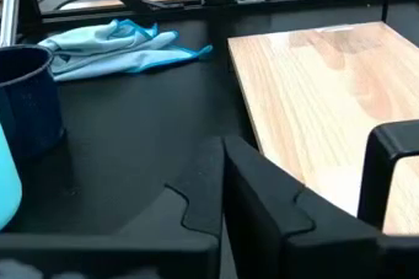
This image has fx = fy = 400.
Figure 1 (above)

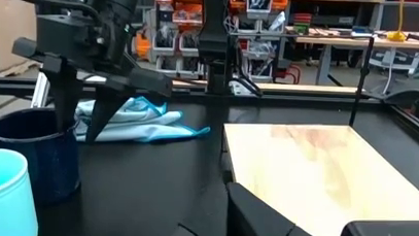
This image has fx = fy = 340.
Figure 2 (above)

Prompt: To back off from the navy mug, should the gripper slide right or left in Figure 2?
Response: right

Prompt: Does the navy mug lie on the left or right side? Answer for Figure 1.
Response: left

